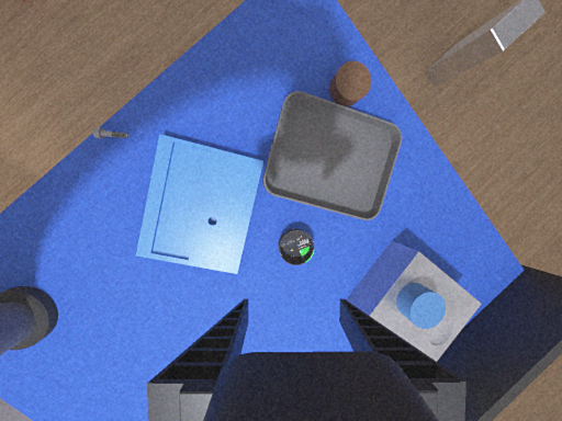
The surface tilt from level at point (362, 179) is 0°.
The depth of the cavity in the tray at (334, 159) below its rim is 23mm.
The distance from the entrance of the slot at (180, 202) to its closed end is 7mm.
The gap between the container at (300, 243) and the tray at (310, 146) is 42mm.
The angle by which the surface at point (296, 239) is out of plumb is 90°.
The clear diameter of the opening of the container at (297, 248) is 54mm.
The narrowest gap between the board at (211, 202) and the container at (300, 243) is 53mm.
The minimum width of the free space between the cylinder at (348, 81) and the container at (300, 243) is 211mm.
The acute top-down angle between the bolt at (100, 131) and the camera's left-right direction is 4°.
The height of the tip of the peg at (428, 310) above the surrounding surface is 31mm.
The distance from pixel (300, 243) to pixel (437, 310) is 216mm.
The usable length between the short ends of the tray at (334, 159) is 192mm.
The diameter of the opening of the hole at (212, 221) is 13mm.
